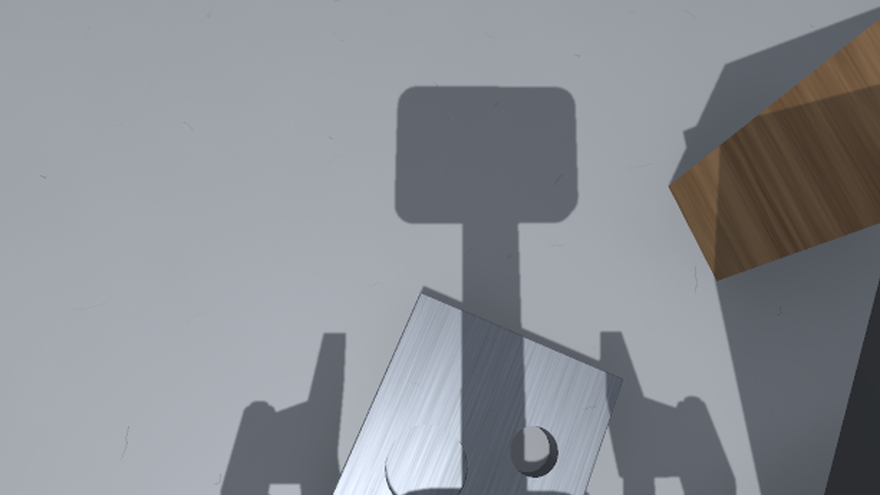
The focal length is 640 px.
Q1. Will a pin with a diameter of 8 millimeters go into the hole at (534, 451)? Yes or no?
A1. Yes.

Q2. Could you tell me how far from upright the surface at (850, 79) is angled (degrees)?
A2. 0 degrees.

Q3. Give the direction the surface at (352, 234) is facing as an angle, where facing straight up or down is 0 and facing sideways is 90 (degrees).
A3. 0 degrees.

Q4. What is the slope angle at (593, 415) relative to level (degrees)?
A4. 0 degrees.

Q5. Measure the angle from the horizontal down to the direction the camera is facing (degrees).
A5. 77 degrees.

